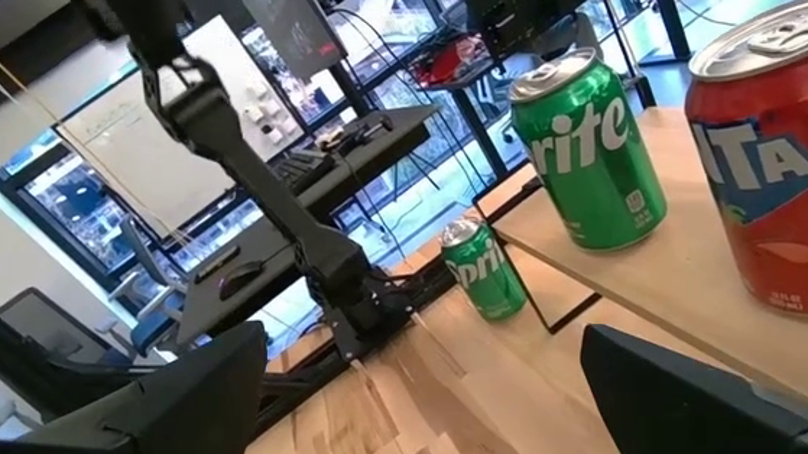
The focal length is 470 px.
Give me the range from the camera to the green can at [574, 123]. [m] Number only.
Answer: 0.272
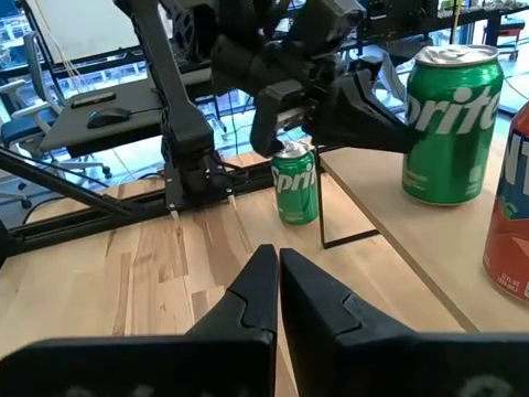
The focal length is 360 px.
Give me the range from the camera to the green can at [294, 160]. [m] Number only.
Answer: 0.505
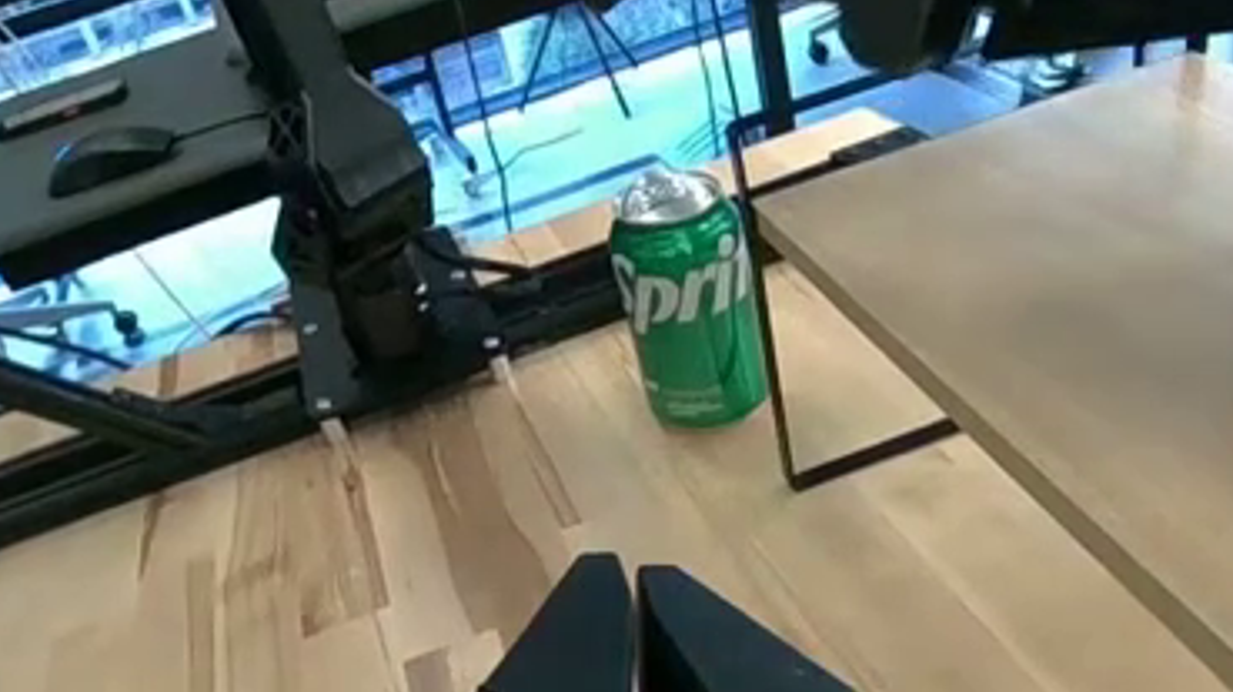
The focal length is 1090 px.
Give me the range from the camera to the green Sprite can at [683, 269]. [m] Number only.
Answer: 0.505
